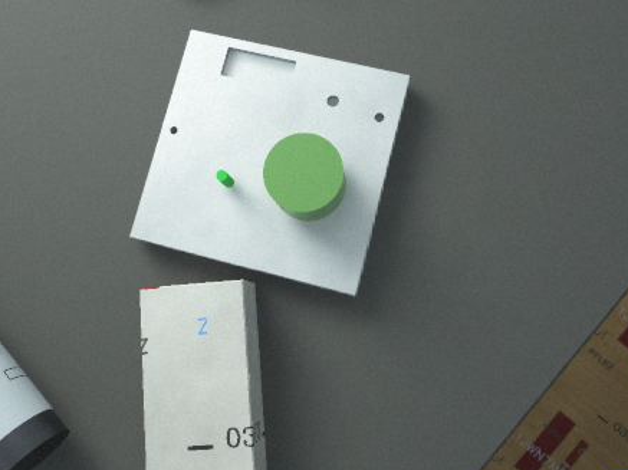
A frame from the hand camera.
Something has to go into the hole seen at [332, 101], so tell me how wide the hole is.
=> 0.7 cm
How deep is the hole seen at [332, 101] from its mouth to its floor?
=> 0.5 cm
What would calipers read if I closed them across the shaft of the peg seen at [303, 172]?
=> 4.3 cm
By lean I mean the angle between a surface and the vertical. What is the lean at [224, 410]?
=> 90 degrees
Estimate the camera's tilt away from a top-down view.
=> 9 degrees
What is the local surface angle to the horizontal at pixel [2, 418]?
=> 29 degrees
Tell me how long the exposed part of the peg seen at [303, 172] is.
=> 3.3 cm
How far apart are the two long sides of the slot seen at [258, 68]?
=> 1.8 cm
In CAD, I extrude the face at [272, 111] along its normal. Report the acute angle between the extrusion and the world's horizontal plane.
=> 90 degrees
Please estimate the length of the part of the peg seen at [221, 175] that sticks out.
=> 1.9 cm
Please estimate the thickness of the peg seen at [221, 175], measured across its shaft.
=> 0.6 cm
